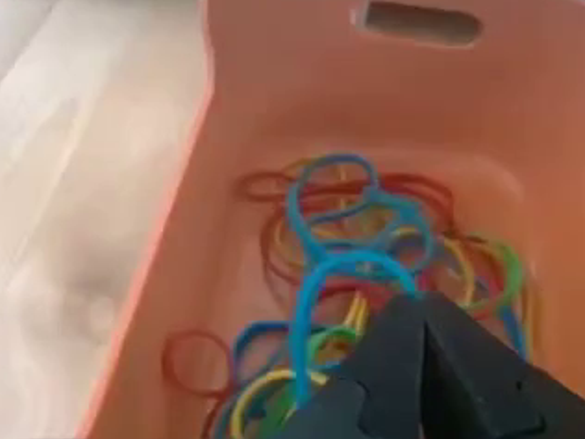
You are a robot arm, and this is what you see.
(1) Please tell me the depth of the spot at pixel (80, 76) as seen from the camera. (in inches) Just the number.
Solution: 11.5
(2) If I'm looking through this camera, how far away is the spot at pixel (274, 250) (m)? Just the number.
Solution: 0.220
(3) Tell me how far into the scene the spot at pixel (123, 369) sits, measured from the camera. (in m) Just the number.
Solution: 0.150
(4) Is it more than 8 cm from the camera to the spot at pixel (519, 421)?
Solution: no
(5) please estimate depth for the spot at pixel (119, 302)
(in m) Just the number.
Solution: 0.215
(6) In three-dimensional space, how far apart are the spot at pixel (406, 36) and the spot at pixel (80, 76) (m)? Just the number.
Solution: 0.155
